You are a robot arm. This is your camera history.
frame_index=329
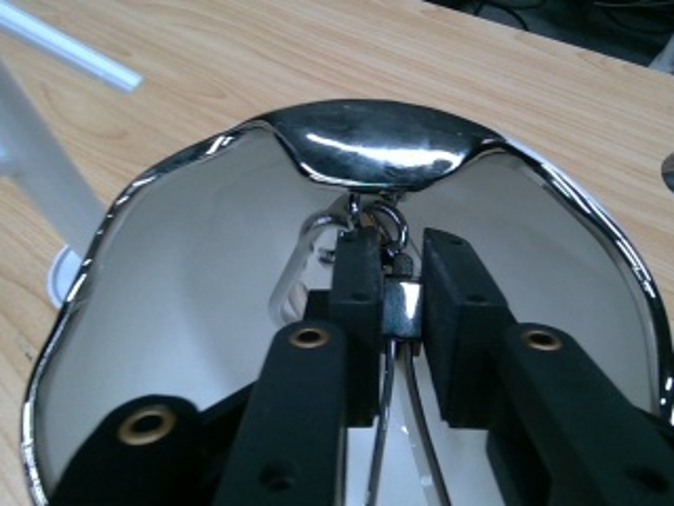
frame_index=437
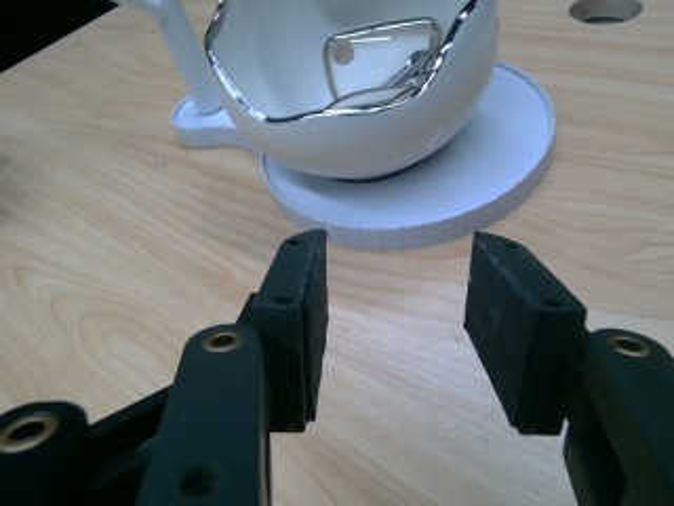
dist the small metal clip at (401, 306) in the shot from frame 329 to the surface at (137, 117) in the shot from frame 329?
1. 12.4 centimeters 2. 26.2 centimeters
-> 2.
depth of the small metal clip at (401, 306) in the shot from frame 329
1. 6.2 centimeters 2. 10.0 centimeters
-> 2.
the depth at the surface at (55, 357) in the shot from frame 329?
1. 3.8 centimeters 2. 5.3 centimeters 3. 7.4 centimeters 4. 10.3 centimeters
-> 4.
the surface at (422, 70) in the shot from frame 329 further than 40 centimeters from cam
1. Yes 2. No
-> 2.
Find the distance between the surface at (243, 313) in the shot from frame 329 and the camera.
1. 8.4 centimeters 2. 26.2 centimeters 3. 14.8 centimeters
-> 3.
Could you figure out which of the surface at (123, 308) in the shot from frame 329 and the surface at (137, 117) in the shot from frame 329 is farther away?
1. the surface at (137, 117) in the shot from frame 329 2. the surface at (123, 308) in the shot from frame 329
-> 1.
